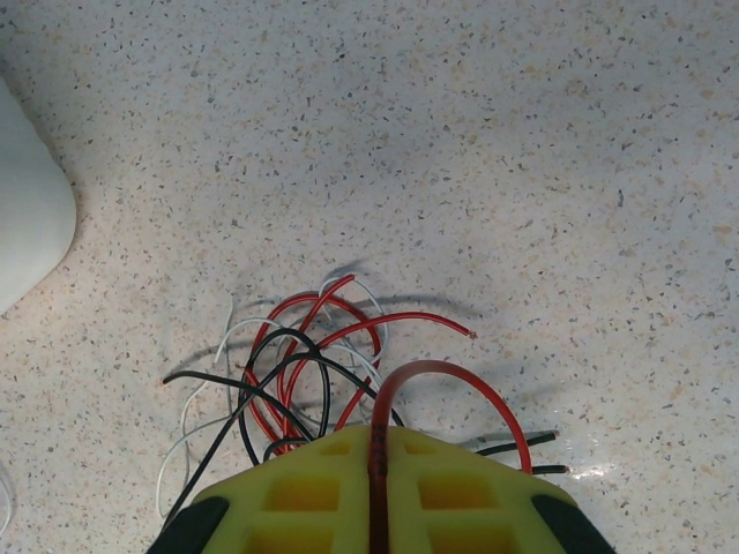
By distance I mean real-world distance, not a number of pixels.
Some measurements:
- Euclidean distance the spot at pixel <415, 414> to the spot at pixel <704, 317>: 14.1 cm
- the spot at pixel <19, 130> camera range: 23.6 cm
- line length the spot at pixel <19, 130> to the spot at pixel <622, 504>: 35.8 cm
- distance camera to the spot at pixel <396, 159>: 22.5 cm
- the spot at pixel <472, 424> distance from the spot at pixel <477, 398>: 1.3 cm
